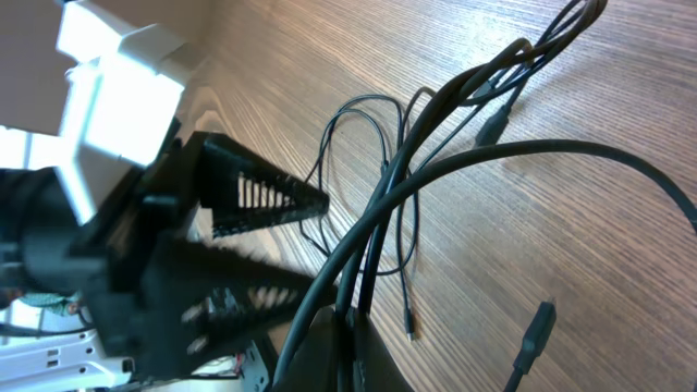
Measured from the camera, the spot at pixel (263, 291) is 139 millimeters away.
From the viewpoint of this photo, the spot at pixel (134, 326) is 132 millimeters away.
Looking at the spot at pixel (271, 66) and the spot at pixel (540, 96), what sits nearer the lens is the spot at pixel (540, 96).
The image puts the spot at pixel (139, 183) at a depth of 155 millimeters.
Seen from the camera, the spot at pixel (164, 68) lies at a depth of 112 millimeters.
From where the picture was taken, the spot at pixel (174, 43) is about 131 millimeters away.
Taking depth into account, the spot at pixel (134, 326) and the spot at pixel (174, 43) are 107 millimeters apart.
